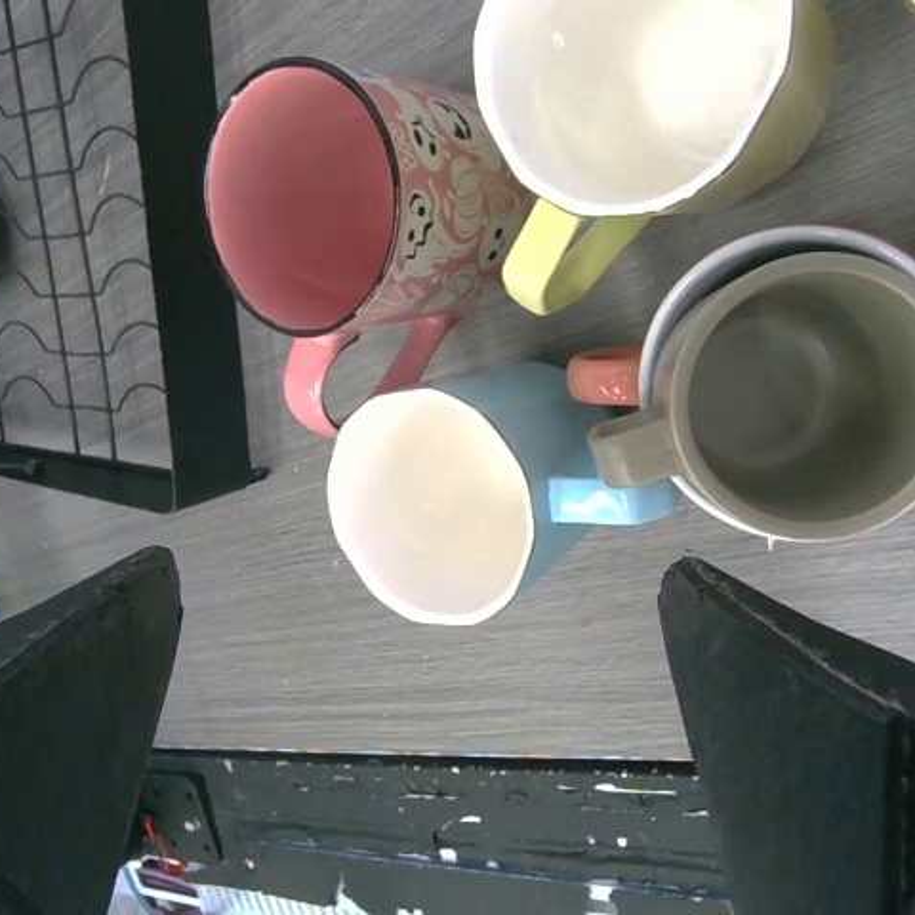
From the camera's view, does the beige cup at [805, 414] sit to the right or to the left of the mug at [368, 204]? Right
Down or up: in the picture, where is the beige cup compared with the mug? Down
